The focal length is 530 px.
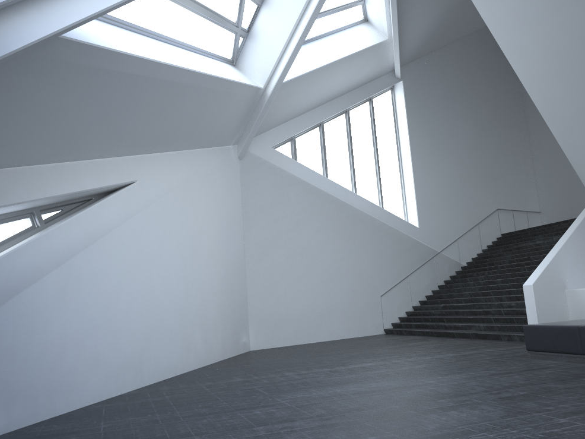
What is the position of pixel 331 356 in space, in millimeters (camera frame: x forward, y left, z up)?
(11658, -862, -3039)

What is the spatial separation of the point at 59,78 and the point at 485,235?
63.0 ft

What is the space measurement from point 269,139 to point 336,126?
3583 mm

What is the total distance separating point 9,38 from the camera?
5.03 metres

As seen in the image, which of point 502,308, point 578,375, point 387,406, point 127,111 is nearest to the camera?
point 387,406

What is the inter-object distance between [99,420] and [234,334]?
24.6 feet

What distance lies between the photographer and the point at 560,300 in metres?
12.6

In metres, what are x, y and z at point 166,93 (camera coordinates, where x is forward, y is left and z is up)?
(9.37, 2.24, 2.24)

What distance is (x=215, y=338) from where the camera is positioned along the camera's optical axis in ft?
40.5

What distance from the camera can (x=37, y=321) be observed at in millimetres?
6603

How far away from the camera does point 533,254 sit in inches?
698

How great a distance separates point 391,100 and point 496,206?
6.72 m

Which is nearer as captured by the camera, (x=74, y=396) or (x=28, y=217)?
(x=74, y=396)

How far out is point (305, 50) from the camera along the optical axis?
16.0 meters

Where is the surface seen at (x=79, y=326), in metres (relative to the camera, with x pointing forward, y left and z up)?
(7.41, 3.00, -1.50)

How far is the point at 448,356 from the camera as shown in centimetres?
1010

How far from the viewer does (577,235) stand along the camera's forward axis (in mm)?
14131

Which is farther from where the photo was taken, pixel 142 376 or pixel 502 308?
pixel 502 308

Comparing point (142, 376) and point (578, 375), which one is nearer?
point (578, 375)

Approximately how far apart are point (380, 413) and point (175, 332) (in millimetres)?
5771

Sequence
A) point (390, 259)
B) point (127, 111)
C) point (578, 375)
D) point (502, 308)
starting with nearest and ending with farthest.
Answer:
1. point (578, 375)
2. point (127, 111)
3. point (502, 308)
4. point (390, 259)

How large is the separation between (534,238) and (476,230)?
2620 mm

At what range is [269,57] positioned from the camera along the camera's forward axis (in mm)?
13634
